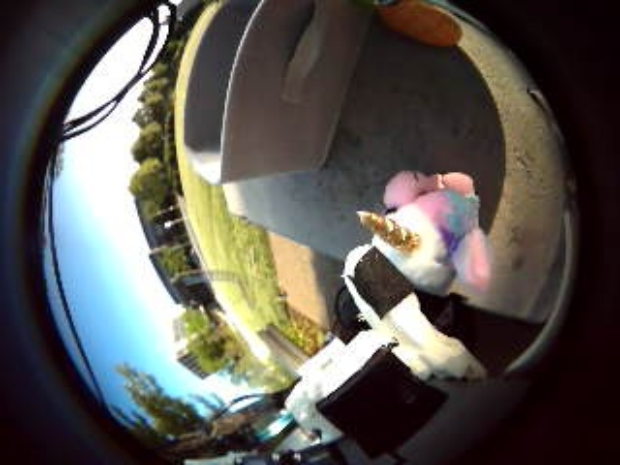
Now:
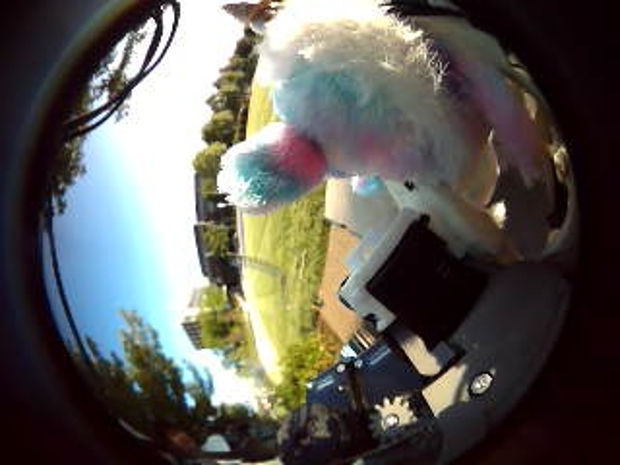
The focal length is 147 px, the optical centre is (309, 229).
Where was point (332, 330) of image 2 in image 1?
[304, 315]
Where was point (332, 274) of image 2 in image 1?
[282, 262]
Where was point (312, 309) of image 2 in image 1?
[280, 301]
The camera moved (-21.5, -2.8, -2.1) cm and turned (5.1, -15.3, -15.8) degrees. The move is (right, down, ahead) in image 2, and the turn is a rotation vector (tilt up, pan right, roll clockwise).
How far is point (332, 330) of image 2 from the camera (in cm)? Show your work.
Same point in image 1: (304, 315)
Lens distortion: too large to triangulate
Depth ≈ 167.6 cm
